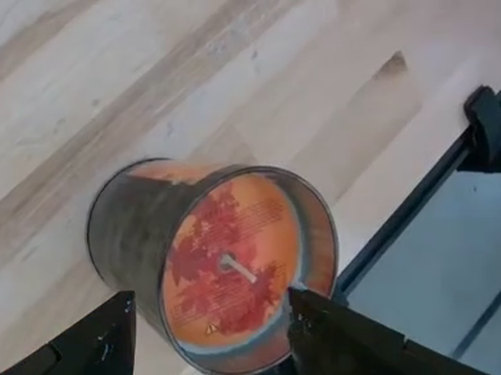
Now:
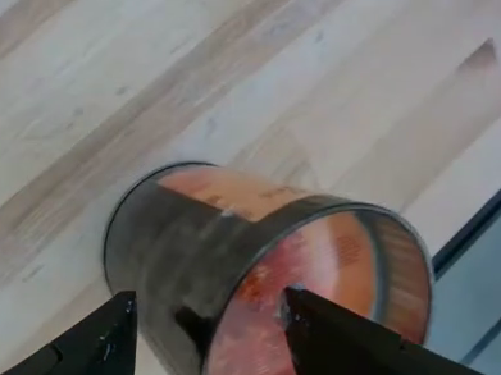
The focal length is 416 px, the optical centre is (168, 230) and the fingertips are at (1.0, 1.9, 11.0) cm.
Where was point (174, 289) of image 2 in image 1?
[139, 239]
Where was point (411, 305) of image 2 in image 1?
[325, 253]
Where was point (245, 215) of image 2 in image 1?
[187, 181]
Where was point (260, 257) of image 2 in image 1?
[195, 208]
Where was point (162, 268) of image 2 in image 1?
[130, 230]
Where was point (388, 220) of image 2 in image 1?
[299, 184]
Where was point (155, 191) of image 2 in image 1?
[126, 180]
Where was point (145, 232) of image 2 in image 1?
[118, 208]
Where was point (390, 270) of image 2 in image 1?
[308, 226]
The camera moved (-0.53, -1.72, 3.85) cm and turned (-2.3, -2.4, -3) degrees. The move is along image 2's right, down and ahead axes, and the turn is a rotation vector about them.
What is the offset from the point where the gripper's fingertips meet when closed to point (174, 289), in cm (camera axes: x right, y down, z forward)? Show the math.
Match in image 1: (139, 239)
Lens distortion: small
Corrected for the turn = (139, 239) rotated by (2.3, 2.4, 3) degrees = (156, 221)
Parallax in y = 221 - 289 = -68 px
Pixels from centre = 221 - 230 = -9 px
Depth = (focal length * move down - pixels from centre * move ahead) / parallax = (416 * (-1.72) - (-9) * 3.85) / (-68) = (-715.52 - (-34.65)) / (-68) = -680.87 / (-68) = 10.0 cm
Right of the camera = (x - centre x) * depth / focal length = (174 - 168) * 10.0 / 416 = 0.1 cm
Down from the camera = (y - centre y) * depth / focal length = (289 - 230) * 10.0 / 416 = 1.4 cm
Offset = (right, down, depth) - fingertips = (0.1, 1.4, 10.0) - (1.0, 1.9, 11.0) = (-0.9, -0.5, -1.0) cm
Is that point where the fingertips would close? yes
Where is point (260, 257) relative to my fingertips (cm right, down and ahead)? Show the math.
Match in image 1: (195, 208)
Lens distortion: small
Corrected for the turn = (195, 208) rotated by (2.3, 2.4, 3) degrees = (214, 193)
Parallax in y = 193 - 257 = -64 px
Pixels from centre = 193 - 230 = -37 px
Depth = (focal length * move down - pixels from centre * move ahead) / parallax = (416 * (-1.72) - (-37) * 3.85) / (-64) = (-715.52 - (-142.45)) / (-64) = -573.07 / (-64) = 9.0 cm
Right of the camera = (x - centre x) * depth / focal length = (260 - 168) * 9.0 / 416 = 2.0 cm
Down from the camera = (y - centre y) * depth / focal length = (257 - 230) * 9.0 / 416 = 0.6 cm
Offset = (right, down, depth) - fingertips = (2.0, 0.6, 9.0) - (1.0, 1.9, 11.0) = (1.0, -1.3, -2.0) cm
Is that point where the fingertips would close? no
